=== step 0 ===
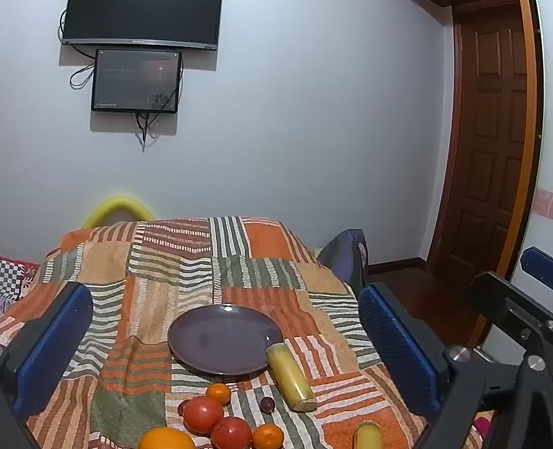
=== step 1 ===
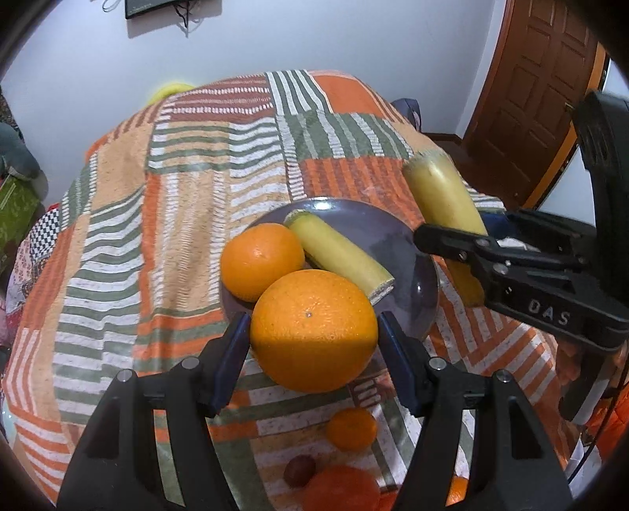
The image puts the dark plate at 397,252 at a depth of twenty-two centimetres.
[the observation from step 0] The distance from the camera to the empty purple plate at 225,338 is fifty-two centimetres.
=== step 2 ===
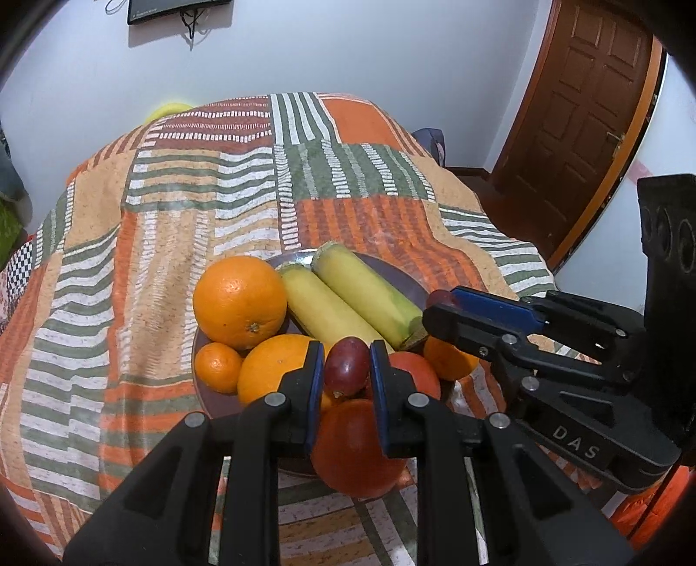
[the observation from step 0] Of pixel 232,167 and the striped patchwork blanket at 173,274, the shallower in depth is the striped patchwork blanket at 173,274.
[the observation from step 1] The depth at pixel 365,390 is sixteen centimetres.
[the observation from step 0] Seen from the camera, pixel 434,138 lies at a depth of two hundred six centimetres.
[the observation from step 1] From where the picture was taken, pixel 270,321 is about ten centimetres away.
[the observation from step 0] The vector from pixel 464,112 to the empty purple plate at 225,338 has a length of two hundred fifteen centimetres.
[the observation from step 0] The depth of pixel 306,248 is ninety-three centimetres.
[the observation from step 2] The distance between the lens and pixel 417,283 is twenty-three centimetres.
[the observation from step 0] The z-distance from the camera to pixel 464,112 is one hundred eighty-five centimetres.
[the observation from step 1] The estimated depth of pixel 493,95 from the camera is one hundred sixteen centimetres.
